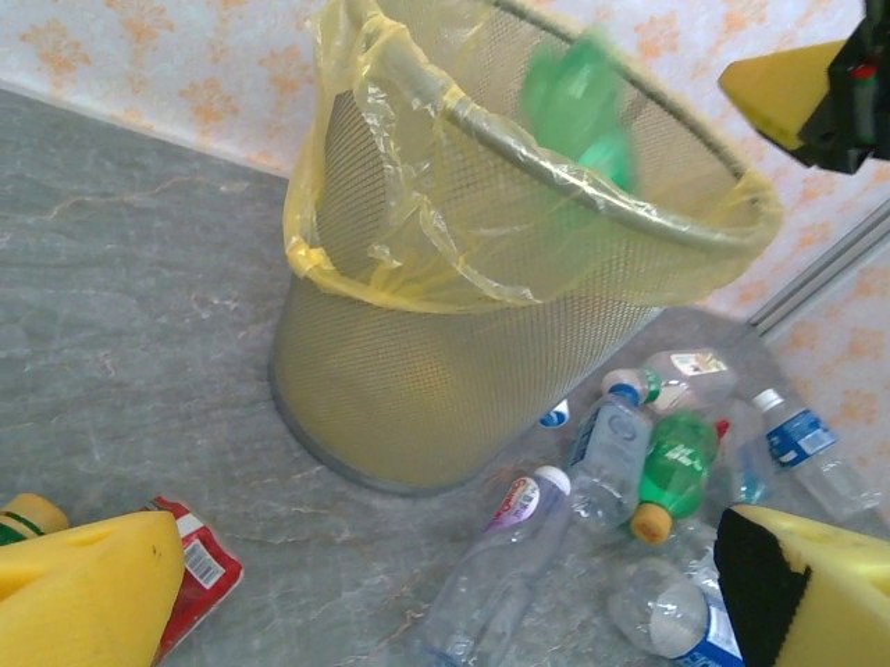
the orange cap near x=650, y=524 horizontal offset from tool tip: 17.1 cm right
the orange cap near x=650, y=524 forward offset from the jaw tips along the approach axis: 27.1 cm
